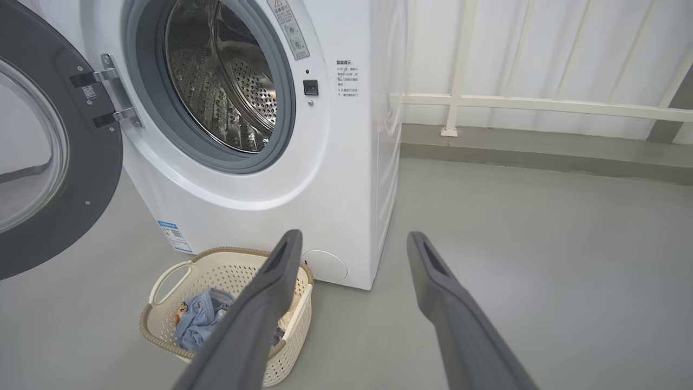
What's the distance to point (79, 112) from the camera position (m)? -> The camera is 0.425 metres from point (79, 112).
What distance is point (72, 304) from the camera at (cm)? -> 62.2 centimetres from the camera.
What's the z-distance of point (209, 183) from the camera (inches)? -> That's 21.9 inches.
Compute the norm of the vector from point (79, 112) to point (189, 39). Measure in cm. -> Roughly 22.6 centimetres.
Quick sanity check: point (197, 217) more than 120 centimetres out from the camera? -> No
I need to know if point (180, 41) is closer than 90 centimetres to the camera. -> Yes
